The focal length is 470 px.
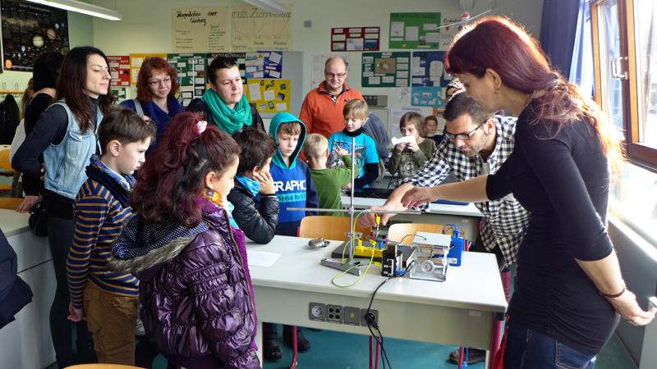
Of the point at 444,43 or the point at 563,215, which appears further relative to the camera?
the point at 444,43

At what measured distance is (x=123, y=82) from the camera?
22.4 ft

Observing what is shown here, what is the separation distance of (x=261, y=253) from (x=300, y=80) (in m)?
4.49

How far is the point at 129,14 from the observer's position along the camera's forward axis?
6.66 m

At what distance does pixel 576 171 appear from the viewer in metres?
0.94

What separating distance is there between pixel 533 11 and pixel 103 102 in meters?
4.77

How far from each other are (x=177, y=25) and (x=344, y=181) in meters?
4.75

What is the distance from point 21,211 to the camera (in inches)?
93.7

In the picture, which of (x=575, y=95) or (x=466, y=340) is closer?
(x=575, y=95)

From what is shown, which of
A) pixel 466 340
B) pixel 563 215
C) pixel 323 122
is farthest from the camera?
pixel 323 122

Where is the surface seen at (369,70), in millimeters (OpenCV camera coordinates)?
(517, -1417, 5863)

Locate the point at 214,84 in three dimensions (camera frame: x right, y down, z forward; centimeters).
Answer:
(-66, -58, 273)

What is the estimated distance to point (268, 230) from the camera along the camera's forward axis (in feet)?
6.72

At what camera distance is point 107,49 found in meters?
6.86

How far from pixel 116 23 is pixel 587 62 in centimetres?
604

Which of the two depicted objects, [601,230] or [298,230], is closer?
[601,230]

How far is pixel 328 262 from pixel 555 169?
3.37 ft

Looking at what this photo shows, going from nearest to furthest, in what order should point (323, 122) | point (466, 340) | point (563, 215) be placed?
point (563, 215) → point (466, 340) → point (323, 122)

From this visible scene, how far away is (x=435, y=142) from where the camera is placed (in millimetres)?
4473

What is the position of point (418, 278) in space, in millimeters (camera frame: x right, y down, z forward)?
(321, 335, 1679)

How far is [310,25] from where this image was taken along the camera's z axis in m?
5.97

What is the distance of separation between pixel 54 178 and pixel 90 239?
0.61 metres

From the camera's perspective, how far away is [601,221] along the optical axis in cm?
103
